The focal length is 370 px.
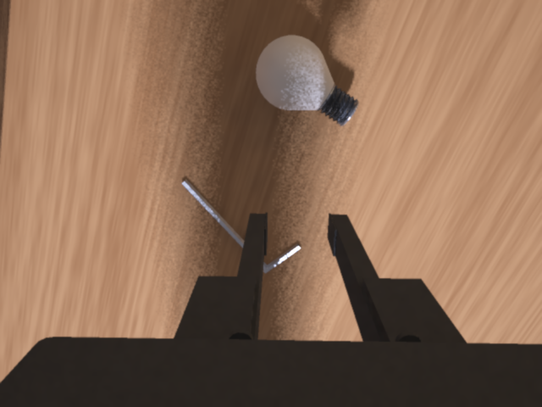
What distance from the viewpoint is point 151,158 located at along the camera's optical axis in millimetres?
235

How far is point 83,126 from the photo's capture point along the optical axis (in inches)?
9.02

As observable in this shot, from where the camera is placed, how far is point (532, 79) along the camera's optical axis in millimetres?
213

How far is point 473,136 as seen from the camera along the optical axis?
225 millimetres

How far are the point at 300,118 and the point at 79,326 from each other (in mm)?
228

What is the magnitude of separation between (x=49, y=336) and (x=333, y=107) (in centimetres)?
27.2

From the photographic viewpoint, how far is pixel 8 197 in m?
0.247

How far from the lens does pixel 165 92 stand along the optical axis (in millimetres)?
221

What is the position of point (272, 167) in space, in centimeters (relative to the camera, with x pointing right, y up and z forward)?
(0.1, 2.3, 23.5)

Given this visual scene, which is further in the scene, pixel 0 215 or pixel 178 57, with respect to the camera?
pixel 0 215

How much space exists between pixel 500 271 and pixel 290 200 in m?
0.156

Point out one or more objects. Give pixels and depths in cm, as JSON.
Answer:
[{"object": "bulb", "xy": [301, 80], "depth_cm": 18.1}, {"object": "hex key", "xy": [231, 230], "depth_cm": 24.8}]

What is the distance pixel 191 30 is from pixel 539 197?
9.36 inches

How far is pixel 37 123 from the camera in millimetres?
229

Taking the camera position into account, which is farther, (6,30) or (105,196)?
(6,30)

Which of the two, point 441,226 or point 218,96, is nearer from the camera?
point 218,96

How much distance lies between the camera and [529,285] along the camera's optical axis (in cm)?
26.1

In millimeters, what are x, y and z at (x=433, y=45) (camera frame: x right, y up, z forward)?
(91, 89, 208)
